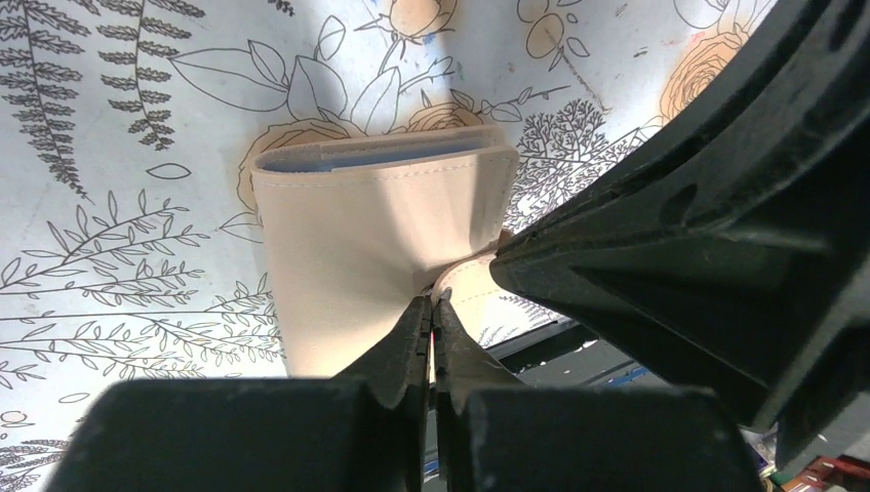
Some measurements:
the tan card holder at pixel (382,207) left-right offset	13 mm to the left
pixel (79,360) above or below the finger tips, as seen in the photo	below
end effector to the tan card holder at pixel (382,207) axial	6 mm
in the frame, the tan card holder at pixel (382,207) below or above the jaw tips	above
